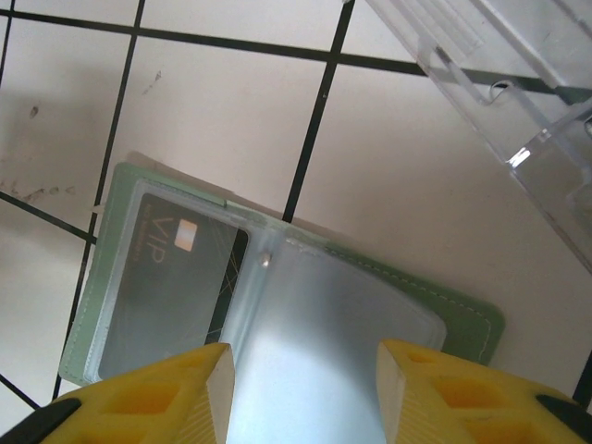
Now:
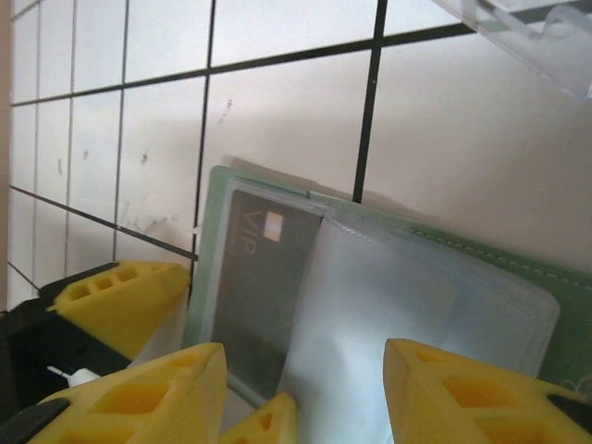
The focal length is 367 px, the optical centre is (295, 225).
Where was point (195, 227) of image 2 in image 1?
[97, 205]
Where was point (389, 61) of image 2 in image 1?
[343, 81]
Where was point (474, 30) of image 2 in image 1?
[426, 74]
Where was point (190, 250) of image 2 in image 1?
[86, 230]
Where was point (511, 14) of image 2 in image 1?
[462, 70]
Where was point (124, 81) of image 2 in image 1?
[13, 9]
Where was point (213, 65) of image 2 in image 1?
[143, 25]
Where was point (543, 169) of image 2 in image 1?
[463, 216]
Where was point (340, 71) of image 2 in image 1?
[291, 76]
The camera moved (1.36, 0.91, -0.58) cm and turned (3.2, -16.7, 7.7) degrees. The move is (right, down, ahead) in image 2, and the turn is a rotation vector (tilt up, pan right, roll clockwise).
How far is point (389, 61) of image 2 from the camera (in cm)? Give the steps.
Match in image 1: (343, 81)
Lens distortion: small
Corrected for the turn = (343, 81) rotated by (-3.2, 16.7, -7.7) degrees = (436, 81)
Disparity in x = 436 - 389 = 47 px
Pixels from centre = 436 - 295 = 141 px
Depth = (focal length * move right - pixels from centre * move ahead) / disparity = (367 * 1.36 - 141 * (-0.58)) / 47 = (499.12 - (-81.78)) / 47 = 580.9 / 47 = 12.4 cm
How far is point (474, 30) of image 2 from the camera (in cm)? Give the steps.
Match in image 1: (426, 74)
Lens distortion: small
Corrected for the turn = (426, 74) rotated by (-3.2, 16.7, -7.7) degrees = (534, 50)
Disparity in x = 534 - 474 = 60 px
Pixels from centre = 534 - 295 = 239 px
Depth = (focal length * move right - pixels from centre * move ahead) / disparity = (367 * 1.36 - 239 * (-0.58)) / 60 = (499.12 - (-138.62)) / 60 = 637.74 / 60 = 10.6 cm
